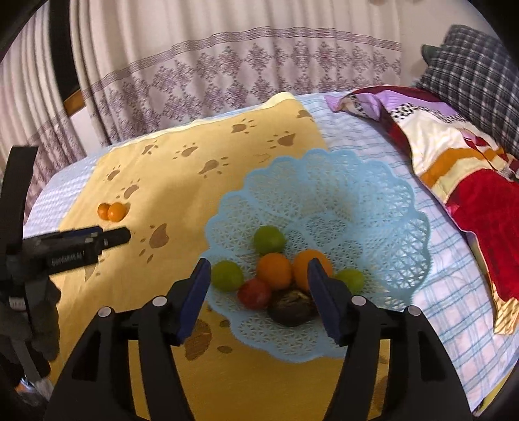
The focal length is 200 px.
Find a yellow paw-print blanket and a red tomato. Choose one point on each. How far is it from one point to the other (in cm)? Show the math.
Yellow paw-print blanket: at (172, 177), depth ~ 36.6 cm
Red tomato: at (255, 293), depth ~ 15.6 cm
Gap in the image plane ~ 21.5 cm
Depth gap = 36.6 - 15.6 = 21.0 cm
Total distance = sqrt(gap in the image plane**2 + depth gap**2) = sqrt(21.5**2 + 21.0**2) = 30.1 cm
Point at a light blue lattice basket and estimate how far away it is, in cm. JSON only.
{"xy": [339, 205], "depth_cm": 22.1}
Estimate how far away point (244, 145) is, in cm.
38.9
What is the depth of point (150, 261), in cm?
23.8
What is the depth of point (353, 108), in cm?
40.3
